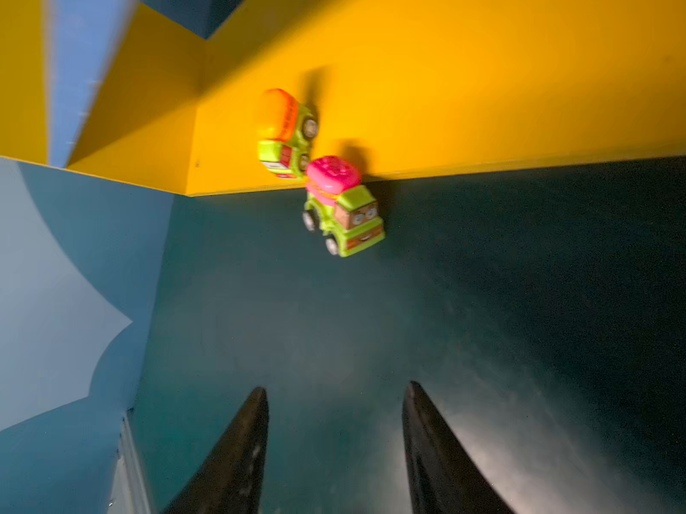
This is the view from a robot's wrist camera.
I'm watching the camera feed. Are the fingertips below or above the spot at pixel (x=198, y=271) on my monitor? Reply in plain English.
In the frame, the fingertips are below the spot at pixel (x=198, y=271).
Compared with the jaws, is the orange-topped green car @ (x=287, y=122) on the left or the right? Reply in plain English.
Relative to the gripper, the orange-topped green car @ (x=287, y=122) is on the left.
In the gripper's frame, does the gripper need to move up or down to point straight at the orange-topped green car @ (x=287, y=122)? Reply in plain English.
To aim directly at the orange-topped green car @ (x=287, y=122), the end effector must shift, in its own frame, up.
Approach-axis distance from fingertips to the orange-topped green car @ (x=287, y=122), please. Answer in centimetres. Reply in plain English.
In the pointing direction, the distance still to close between the jaws and the orange-topped green car @ (x=287, y=122) is 13.2 cm.
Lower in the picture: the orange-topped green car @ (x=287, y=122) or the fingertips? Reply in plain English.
The fingertips are lower in the picture.
